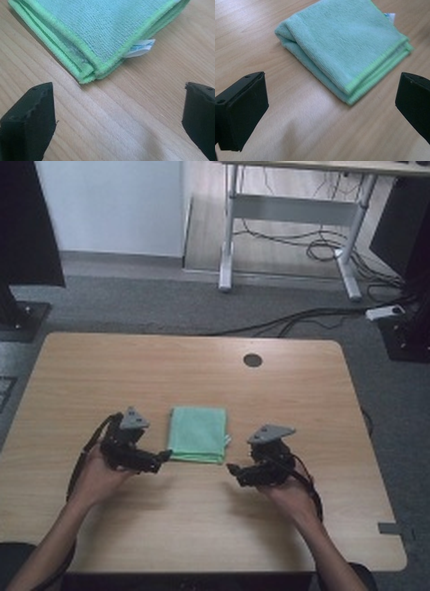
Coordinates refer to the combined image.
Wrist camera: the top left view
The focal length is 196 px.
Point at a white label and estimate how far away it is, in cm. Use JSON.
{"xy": [139, 48], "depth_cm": 14.8}
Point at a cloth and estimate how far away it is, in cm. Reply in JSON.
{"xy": [101, 16], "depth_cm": 15.6}
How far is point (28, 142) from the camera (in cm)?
6.7
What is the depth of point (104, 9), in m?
0.159
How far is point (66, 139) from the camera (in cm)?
13.1
